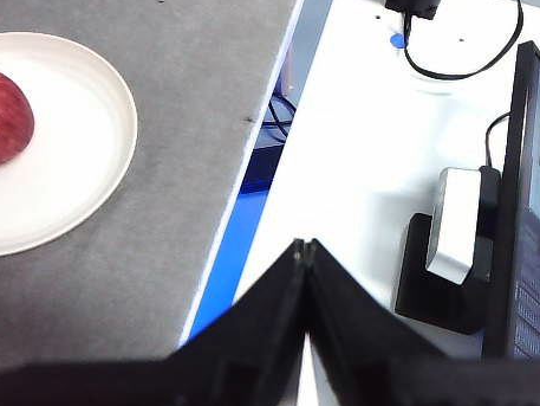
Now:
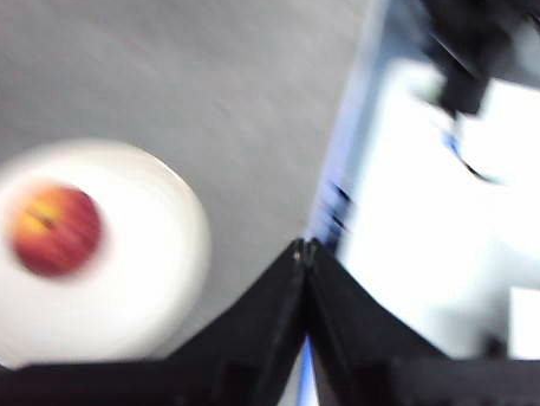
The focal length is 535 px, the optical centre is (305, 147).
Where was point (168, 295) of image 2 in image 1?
[102, 184]
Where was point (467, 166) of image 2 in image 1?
[411, 63]
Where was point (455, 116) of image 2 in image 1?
[405, 15]
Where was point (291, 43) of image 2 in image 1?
out of view
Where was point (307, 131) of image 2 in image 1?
[253, 28]
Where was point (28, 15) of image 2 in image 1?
out of view
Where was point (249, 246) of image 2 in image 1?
[189, 140]
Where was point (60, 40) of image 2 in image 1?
out of view
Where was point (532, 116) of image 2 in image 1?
[482, 20]
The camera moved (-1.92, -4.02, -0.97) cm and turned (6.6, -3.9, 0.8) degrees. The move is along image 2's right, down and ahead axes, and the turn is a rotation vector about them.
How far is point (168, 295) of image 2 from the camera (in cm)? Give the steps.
Same point in image 1: (102, 184)
Lens distortion: small
Corrected for the turn = (102, 184) rotated by (-6.6, 3.9, -0.8) degrees = (141, 248)
Parallax in y = 248 - 295 = -47 px
Pixels from centre = 248 - 147 = 101 px
Depth = (focal length * move down - pixels from centre * move ahead) / parallax = (535 * (-4.02) - 101 * (-0.97)) / (-47) = (-2150.7 - (-97.97)) / (-47) = -2052.73 / (-47) = 43.7 cm
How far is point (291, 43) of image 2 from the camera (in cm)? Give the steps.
Same point in image 1: out of view, so can't triangulate
Depth by eye ~ 64.5 cm
